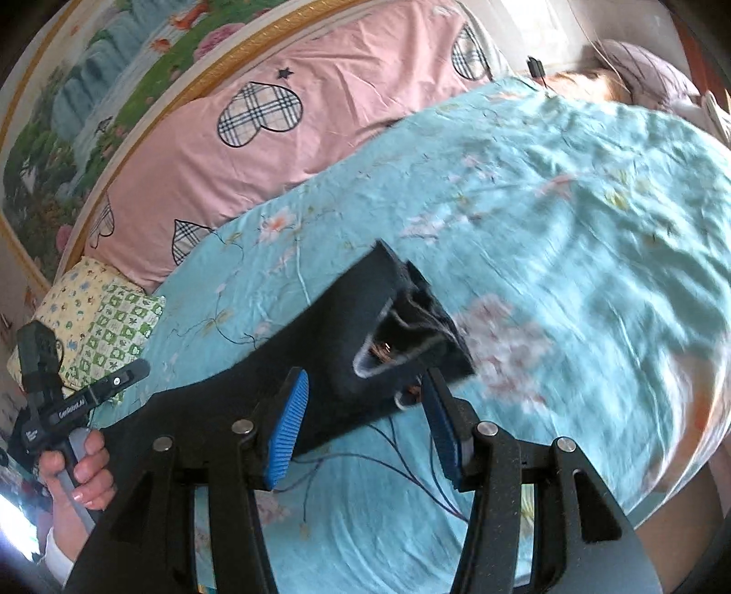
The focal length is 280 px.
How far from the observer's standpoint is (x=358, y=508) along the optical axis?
0.12 metres

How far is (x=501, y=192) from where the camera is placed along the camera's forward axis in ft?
0.80

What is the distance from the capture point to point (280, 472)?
0.07m

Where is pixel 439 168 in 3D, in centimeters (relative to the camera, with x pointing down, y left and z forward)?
(-17.9, -10.3, 34.1)

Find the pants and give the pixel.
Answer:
(320,347)

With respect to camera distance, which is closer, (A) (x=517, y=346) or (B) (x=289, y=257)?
(A) (x=517, y=346)

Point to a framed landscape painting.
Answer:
(105, 92)

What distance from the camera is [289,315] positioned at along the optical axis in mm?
316

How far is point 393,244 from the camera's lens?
0.28 meters

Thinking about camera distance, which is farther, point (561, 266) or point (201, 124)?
point (201, 124)

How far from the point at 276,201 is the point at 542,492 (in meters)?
0.68

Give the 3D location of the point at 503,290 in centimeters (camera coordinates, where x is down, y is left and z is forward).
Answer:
(-0.7, -9.2, 16.9)

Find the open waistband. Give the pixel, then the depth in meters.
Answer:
[411, 320], 0.159 meters

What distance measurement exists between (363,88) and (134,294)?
0.84 metres

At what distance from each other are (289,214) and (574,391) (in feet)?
1.85

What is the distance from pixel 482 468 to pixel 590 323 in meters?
0.12

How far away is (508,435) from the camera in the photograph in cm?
6.8

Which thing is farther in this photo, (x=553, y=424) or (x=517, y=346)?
(x=517, y=346)

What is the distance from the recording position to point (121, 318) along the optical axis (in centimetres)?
56.3

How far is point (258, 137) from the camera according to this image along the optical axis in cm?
55.5
